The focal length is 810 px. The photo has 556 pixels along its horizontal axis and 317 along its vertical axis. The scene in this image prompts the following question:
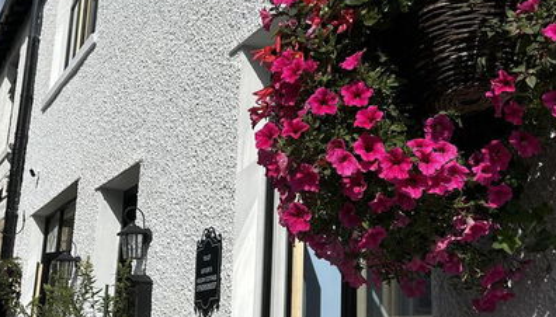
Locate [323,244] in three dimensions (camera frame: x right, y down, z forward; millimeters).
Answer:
(132, 253, 2393)

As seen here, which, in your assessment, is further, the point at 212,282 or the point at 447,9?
the point at 212,282

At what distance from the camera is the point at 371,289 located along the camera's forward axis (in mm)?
3215

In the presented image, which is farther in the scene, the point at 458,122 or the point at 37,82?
the point at 37,82

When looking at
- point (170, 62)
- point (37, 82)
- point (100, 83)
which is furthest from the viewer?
point (37, 82)

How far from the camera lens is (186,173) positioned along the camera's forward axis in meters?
4.72

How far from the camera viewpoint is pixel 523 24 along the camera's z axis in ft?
6.42

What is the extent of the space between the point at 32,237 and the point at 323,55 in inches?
268

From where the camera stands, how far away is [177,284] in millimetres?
4577

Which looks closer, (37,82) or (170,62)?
(170,62)

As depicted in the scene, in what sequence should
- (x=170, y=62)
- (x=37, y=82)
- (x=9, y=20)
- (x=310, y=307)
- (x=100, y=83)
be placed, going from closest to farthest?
(x=310, y=307) < (x=170, y=62) < (x=100, y=83) < (x=37, y=82) < (x=9, y=20)

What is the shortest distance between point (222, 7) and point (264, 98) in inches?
84.1

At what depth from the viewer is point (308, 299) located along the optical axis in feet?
12.1

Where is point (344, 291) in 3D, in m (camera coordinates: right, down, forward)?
(0.27, 0.54, 3.33)

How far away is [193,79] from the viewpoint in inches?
191

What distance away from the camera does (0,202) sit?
10.5m

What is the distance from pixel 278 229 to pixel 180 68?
1616mm

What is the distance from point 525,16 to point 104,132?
4.88 metres

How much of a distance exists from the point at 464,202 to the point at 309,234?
1.56 ft

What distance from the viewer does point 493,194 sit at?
2.14 m

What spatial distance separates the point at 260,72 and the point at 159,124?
1.30 m

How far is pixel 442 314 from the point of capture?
8.59 feet

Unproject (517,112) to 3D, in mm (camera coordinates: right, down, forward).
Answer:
(571, -110, 2010)
